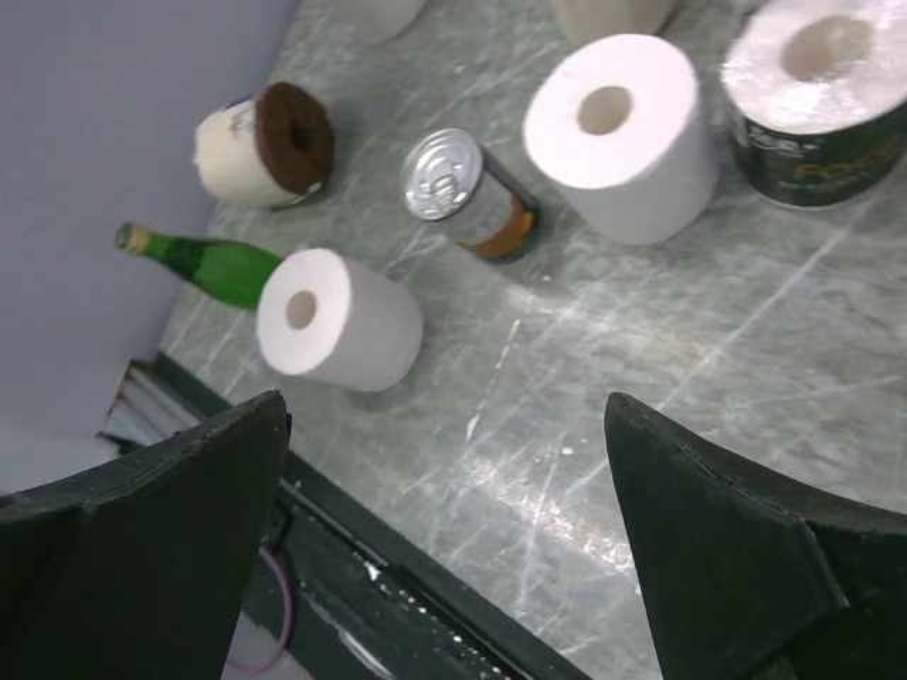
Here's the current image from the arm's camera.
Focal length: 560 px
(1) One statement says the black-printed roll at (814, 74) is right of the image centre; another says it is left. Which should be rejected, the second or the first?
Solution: The second.
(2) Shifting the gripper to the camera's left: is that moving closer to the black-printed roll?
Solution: No.
